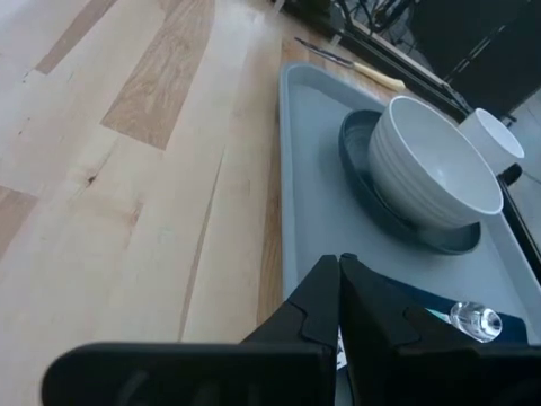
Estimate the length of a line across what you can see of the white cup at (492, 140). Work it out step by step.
True size ≈ 8.3 cm
Opposite edges: (471, 113), (512, 164)
Size in the image = √((512 − 471)² + (164 − 113)²) = 65 px
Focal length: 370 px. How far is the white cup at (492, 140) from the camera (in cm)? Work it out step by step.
Depth = focal length × true size / size in the image = 370 × 8.3 / 65 = 47.2 cm
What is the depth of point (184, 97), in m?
0.319
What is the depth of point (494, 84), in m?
3.609
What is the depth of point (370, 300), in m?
0.075
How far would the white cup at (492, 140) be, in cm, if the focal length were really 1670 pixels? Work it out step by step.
Depth = focal length × true size / size in the image = 1670 × 8.3 / 65 = 213.2 cm
